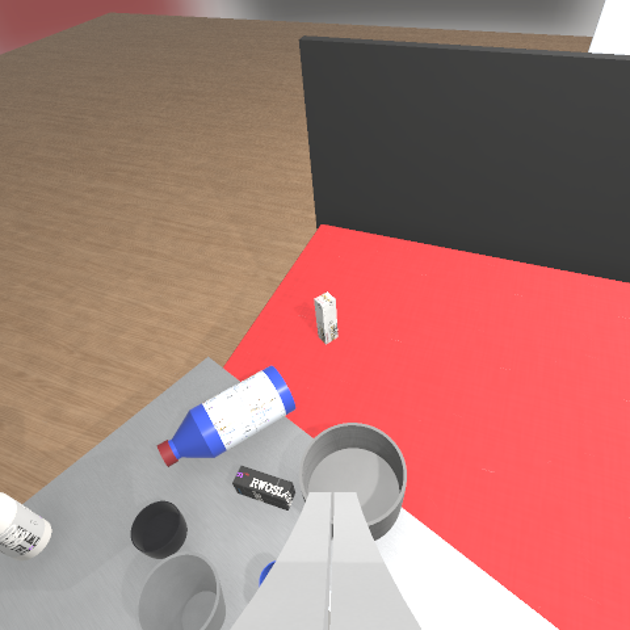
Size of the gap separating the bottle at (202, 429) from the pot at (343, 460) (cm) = 6.7
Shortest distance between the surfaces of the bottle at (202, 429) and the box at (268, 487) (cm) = 3.1
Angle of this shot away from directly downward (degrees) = 43
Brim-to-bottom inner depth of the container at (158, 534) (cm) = 2.7
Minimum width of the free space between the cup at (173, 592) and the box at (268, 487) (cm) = 9.3
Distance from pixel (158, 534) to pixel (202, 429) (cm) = 12.4
